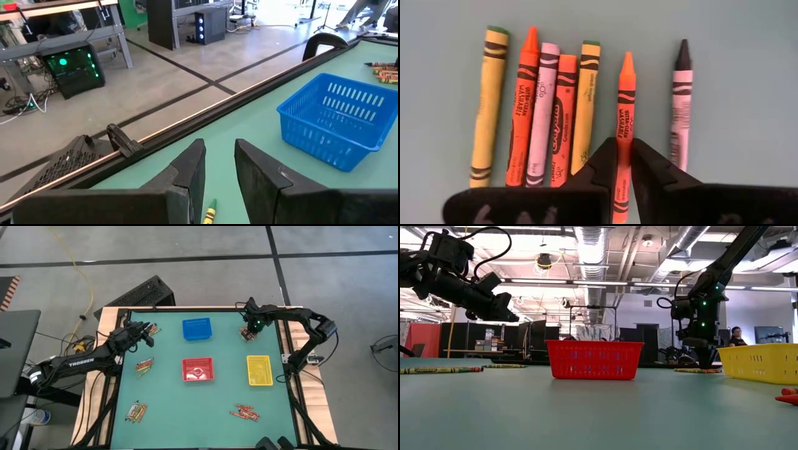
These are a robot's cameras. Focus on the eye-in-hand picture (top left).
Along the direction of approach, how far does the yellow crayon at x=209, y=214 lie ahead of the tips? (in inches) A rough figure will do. Roughly 3 inches ahead of the tips.
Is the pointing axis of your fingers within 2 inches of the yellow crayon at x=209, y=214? no
